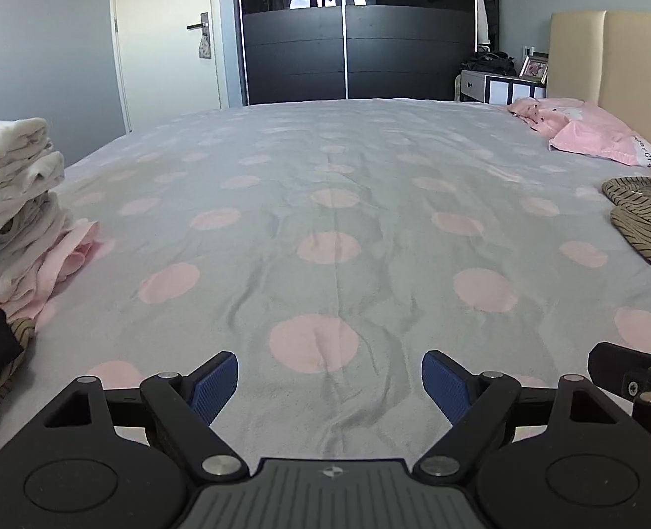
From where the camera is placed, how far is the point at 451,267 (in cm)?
37.8

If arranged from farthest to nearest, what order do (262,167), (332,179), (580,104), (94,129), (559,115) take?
(94,129) > (580,104) > (559,115) > (262,167) > (332,179)

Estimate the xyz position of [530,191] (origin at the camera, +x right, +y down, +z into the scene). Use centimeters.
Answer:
(35.3, -12.8, 56.2)

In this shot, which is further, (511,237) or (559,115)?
(559,115)

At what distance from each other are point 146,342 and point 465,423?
0.293m

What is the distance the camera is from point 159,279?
0.376 m

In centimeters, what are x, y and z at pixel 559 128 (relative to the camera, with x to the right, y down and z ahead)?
(71.7, -42.3, 91.9)

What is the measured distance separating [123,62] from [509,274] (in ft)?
9.253

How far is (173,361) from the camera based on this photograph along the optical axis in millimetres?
275

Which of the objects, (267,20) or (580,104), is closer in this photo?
(580,104)

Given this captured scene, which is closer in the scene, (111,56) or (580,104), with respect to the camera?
(580,104)

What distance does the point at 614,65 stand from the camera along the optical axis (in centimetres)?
89.4

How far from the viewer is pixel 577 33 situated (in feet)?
3.480

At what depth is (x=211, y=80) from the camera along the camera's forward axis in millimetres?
2206

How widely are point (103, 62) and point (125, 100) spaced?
14.85 inches

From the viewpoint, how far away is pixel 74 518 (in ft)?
0.125

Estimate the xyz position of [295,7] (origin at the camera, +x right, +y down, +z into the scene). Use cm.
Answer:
(-20.0, -166.5, 198.4)

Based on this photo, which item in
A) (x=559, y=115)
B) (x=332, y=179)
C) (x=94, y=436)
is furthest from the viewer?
(x=559, y=115)

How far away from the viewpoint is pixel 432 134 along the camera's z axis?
90.3 cm

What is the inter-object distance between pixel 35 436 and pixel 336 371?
0.743 feet

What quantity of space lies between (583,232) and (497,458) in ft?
1.675

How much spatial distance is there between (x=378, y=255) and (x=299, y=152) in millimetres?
453

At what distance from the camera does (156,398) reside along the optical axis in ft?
0.266
